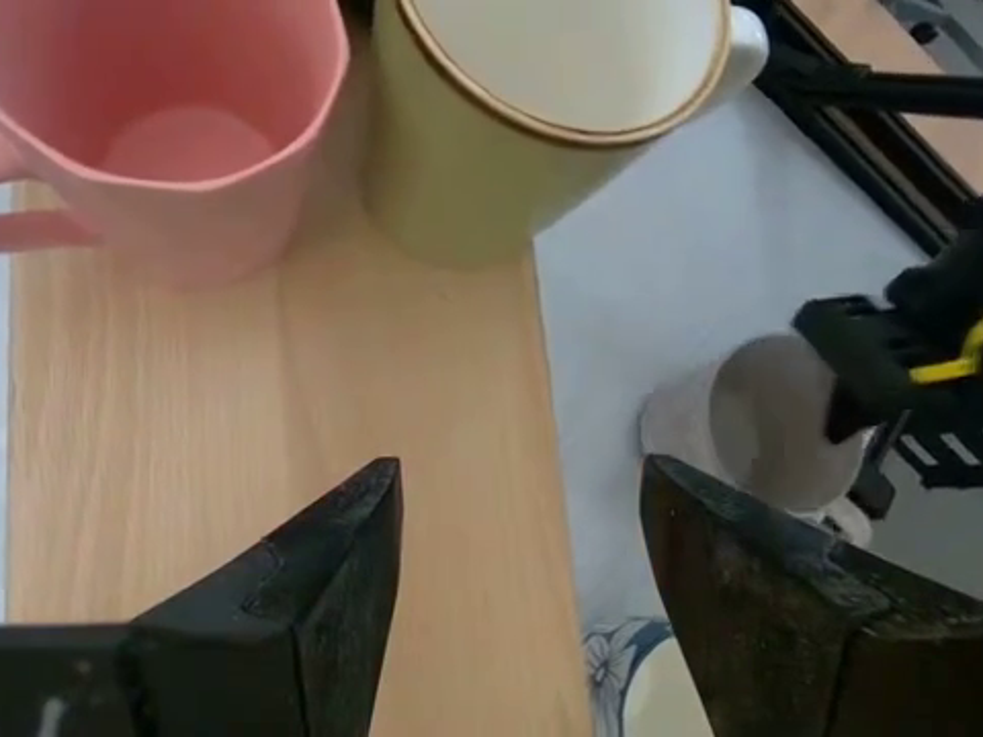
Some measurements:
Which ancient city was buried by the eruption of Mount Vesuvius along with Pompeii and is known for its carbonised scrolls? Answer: Herculaneum
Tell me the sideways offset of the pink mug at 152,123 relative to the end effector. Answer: Estimate: 121 mm to the left.
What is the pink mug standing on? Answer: The pink mug is standing on a light wooden board.
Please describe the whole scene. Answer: Two upright mugs, one pink and one yellowish-green, stand at the far end of a light wooden surface. To the right, a greyish mug lies on its side on a pale surface near some black equipment, and part of a blue-and-white floral item shows at the bottom. Two dark gripper fingers reach in from the lower edge.
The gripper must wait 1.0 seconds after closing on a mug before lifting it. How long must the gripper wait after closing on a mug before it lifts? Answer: It must wait 1.0 seconds before lifting.
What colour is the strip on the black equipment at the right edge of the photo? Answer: The strip is yellow.
